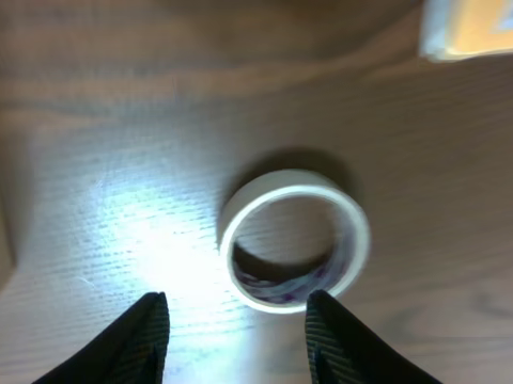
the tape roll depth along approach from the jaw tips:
11cm
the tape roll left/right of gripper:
Right
